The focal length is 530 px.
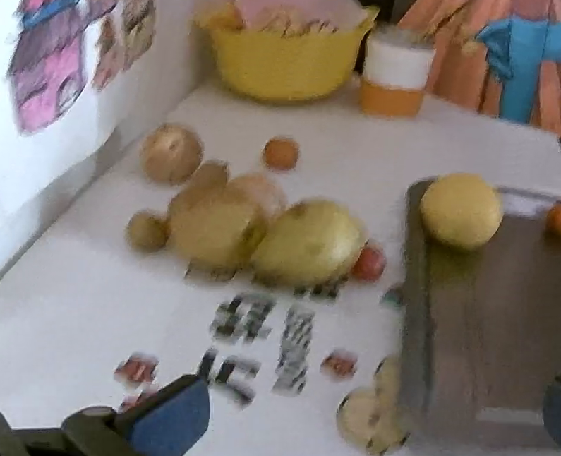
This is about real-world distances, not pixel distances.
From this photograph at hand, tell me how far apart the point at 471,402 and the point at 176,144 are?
0.296 metres

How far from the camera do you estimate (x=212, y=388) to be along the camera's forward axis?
25.6cm

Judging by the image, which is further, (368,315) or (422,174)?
(422,174)

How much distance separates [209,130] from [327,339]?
0.309 m

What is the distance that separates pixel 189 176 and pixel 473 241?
23.5 centimetres

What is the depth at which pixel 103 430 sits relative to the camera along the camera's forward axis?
9.1cm

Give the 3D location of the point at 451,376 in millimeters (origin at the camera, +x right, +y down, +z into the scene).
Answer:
(95, 84, 274)

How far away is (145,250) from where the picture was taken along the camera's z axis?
0.348 metres

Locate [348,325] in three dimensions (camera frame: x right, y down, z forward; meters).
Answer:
(0.040, 0.058, 0.307)

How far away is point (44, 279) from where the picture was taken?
0.313m

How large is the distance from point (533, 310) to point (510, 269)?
47 millimetres

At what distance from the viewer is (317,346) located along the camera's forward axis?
0.944ft

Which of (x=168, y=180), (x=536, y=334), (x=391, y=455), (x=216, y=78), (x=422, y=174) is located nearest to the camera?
(x=391, y=455)

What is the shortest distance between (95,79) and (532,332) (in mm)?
358

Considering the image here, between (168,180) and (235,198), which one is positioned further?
(168,180)

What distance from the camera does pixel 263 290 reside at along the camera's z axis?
12.88 inches

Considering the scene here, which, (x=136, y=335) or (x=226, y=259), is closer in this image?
(x=136, y=335)

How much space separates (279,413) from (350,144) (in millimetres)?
352

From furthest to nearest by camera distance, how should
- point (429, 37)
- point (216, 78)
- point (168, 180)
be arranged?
1. point (216, 78)
2. point (429, 37)
3. point (168, 180)

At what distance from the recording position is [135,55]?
0.437 m

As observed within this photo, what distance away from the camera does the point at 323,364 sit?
0.277m

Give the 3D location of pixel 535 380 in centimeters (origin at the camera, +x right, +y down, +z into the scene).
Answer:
(14.8, 9.0, 27.2)

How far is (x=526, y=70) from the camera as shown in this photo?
34.34 inches
